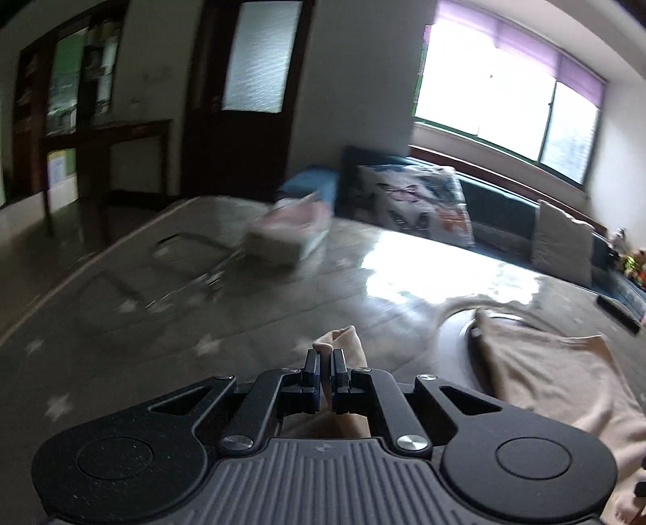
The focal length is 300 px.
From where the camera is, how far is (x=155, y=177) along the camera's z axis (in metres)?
2.053

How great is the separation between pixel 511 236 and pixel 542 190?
3.702 ft

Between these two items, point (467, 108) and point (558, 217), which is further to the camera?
point (467, 108)

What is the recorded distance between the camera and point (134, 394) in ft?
0.610

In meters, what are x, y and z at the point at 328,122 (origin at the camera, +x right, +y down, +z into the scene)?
(0.023, -1.063, 1.788)

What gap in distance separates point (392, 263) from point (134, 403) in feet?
1.287

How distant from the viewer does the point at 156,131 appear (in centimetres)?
176.7

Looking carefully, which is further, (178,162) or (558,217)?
(178,162)

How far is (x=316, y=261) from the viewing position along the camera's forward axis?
1.372 feet

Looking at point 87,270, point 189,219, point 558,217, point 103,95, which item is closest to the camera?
point 87,270

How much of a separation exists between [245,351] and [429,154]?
7.394ft

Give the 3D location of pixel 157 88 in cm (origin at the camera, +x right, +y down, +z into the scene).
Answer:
(-131.8, -152.8, 171.8)

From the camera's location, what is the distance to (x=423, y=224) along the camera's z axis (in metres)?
1.475

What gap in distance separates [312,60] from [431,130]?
1.198 metres

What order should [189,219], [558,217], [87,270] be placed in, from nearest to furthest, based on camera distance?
[87,270] → [189,219] → [558,217]

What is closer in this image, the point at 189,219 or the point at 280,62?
the point at 189,219

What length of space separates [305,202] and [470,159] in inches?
97.56

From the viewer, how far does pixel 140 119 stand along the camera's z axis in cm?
183.4

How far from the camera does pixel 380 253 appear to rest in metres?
0.484

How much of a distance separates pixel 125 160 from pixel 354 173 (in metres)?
1.935

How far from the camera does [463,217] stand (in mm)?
1559

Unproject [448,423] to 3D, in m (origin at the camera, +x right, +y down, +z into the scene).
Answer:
(0.031, 0.035, 0.065)

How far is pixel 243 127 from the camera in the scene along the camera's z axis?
2027 millimetres
